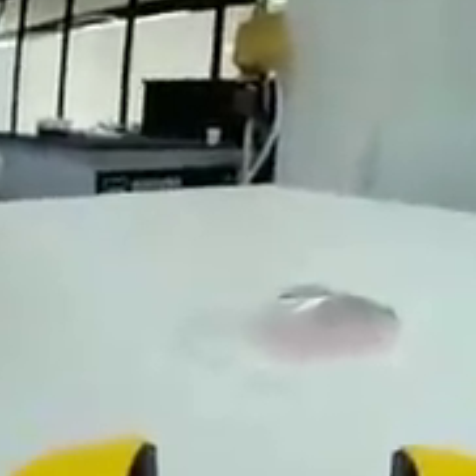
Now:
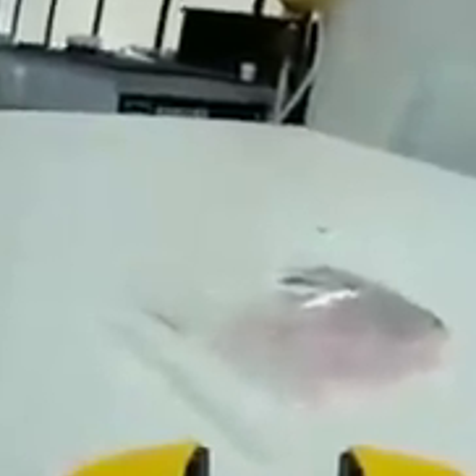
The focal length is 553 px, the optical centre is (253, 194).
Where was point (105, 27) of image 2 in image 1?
[70, 107]
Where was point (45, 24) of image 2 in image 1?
[10, 111]
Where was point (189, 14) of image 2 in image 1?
[149, 86]
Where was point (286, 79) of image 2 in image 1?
[251, 139]
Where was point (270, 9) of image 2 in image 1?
[227, 72]
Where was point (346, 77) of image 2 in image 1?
[307, 129]
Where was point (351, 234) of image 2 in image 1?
[323, 265]
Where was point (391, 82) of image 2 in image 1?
[350, 128]
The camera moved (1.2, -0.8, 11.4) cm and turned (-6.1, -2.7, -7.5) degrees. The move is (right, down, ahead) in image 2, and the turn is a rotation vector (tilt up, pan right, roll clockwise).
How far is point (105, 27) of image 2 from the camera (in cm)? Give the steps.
Match in image 1: (70, 107)
Lens distortion: too large to triangulate
Depth ~ 473.4 cm
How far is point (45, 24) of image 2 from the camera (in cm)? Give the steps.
Match in image 1: (10, 111)
Lens distortion: too large to triangulate
Depth ~ 504.7 cm
